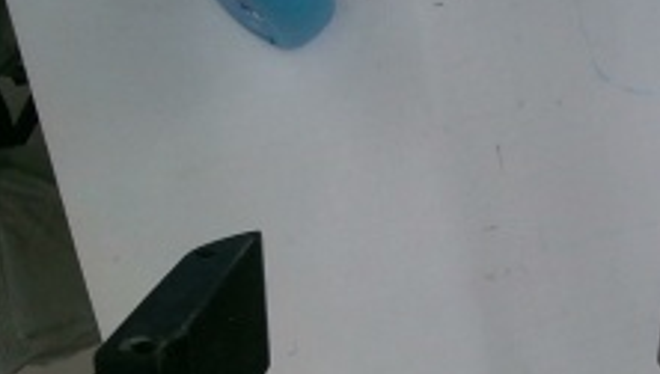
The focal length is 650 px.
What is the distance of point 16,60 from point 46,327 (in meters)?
0.25

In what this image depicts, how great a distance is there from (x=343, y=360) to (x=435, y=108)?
0.15 m

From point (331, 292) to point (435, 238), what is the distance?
0.213 ft

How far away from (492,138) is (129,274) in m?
0.21

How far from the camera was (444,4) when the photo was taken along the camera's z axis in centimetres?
35.7

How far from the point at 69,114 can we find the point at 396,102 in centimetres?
17.7

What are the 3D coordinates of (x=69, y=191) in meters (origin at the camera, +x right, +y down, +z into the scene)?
(-0.140, 0.003, 0.369)

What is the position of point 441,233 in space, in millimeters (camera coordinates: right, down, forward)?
(62, 26, 354)

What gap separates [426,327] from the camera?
0.35 m

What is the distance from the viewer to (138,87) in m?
0.37

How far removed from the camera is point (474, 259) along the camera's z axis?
0.35m

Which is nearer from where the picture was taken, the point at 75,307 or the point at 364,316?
the point at 364,316

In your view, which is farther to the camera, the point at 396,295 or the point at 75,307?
the point at 75,307

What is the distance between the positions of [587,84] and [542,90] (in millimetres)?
25

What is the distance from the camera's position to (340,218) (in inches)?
14.08

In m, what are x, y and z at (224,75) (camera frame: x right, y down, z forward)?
(-0.056, -0.060, 0.365)

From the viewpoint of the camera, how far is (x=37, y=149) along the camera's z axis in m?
0.51

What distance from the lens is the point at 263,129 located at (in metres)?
0.36

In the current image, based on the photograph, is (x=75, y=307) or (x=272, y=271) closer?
(x=272, y=271)

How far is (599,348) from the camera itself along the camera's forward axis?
346mm

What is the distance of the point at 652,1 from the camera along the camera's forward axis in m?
0.35
